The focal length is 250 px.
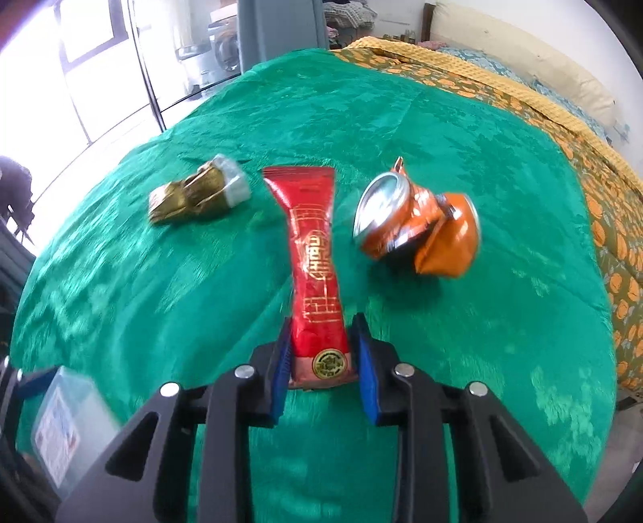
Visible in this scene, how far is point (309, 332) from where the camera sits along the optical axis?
9.8 cm

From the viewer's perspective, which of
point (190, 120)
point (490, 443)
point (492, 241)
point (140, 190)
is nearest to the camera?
point (490, 443)

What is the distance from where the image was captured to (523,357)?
0.112m

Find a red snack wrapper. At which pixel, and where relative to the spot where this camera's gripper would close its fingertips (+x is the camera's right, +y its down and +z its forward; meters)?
[316,262], offset (-0.003, -0.038, -0.019)

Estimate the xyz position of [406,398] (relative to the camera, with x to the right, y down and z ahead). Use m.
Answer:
(0.027, 0.041, 0.066)

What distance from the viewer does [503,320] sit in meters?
0.128

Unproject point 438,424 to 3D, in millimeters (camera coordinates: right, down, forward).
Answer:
(32, 43, 51)

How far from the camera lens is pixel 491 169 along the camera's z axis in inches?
8.67

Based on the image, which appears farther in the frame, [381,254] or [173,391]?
[381,254]

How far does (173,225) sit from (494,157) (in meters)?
0.363

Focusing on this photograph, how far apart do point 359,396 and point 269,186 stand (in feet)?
0.408

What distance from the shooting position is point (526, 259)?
0.505 feet

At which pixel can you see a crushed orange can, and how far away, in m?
[418,229], 0.114 m

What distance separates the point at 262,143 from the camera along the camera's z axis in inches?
9.64

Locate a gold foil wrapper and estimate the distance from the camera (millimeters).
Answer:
(197, 195), 167 millimeters

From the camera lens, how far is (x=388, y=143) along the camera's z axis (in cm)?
23.6

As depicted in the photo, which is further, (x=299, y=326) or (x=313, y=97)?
(x=313, y=97)

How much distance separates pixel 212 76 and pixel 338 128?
2501 millimetres

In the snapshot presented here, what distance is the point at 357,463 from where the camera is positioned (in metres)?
0.090

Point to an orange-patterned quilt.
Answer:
(583, 161)

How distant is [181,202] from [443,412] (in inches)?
8.15
